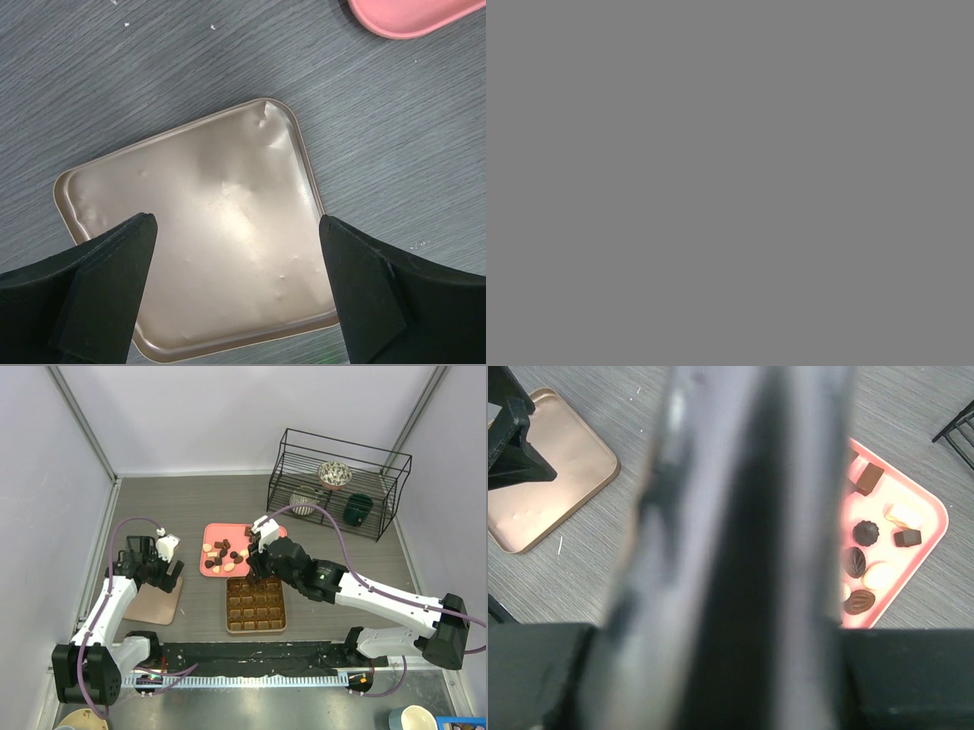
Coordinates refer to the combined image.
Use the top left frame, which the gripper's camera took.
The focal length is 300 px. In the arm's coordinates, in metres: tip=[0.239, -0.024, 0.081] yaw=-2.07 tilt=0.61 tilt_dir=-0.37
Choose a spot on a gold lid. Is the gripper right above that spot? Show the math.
Gold lid: pixel (205, 182)
Where the gripper would land: (246, 183)
Offset right in the image ≈ -0.030 m
Offset up in the image ≈ 0.001 m
Image right, in the arm's axes = (cos(yaw), sin(yaw)) = (cos(-2.07), sin(-2.07)) = (-0.479, -0.878)
Image up, in the arm's axes = (-sin(yaw), cos(yaw)) = (0.878, -0.479)
Move = offset right × image right + offset up × image up = -0.030 × (-0.479, -0.878) + 0.001 × (0.878, -0.479) = (0.015, 0.026) m
Goal = tip + move = (0.239, -0.024) + (0.015, 0.026) = (0.254, 0.002) m
Length of the move = √(0.015² + 0.026²) = 0.030 m
Lined up (within 0.02 m)? 0.030 ≥ 0.02, so no
